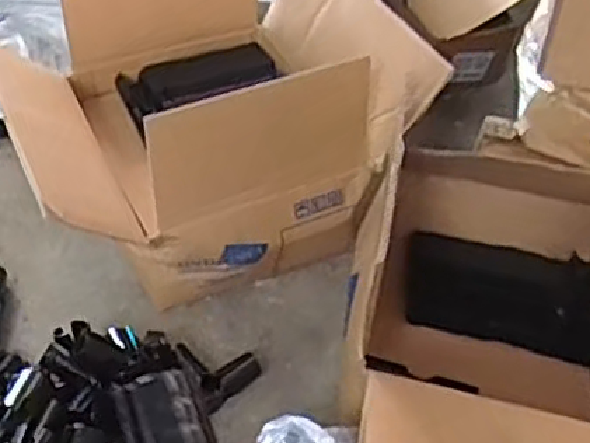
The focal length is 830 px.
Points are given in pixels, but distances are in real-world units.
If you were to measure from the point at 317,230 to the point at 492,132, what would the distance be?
246 mm

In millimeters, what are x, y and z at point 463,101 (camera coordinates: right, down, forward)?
(247, -174, 1317)

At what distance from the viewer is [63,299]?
0.984 metres

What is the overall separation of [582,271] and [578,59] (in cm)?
26.6

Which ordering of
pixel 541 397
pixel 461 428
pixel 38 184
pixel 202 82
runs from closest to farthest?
pixel 461 428 → pixel 38 184 → pixel 541 397 → pixel 202 82

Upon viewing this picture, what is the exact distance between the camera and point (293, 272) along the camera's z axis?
107.0 cm

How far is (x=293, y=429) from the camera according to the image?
75.2 cm

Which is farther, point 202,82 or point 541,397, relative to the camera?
point 202,82

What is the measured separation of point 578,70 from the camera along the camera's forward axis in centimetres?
93.7

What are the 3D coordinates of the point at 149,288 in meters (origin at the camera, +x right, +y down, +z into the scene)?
(-0.179, 0.082, 1.006)

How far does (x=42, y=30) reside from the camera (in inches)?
48.31

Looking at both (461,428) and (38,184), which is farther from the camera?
(38,184)

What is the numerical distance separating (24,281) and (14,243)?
70 millimetres

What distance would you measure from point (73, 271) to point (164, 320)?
140 millimetres

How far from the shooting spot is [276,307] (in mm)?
1035

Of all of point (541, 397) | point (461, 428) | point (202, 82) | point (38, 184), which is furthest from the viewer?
point (202, 82)

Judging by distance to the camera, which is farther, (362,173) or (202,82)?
(202,82)

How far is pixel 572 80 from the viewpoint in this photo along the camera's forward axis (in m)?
0.945

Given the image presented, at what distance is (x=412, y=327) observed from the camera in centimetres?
100.3

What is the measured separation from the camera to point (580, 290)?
1.049m

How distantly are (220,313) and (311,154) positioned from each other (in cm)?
21.6

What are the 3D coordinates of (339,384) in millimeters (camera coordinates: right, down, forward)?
(50, 183, 921)

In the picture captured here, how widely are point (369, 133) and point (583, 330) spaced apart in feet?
1.134
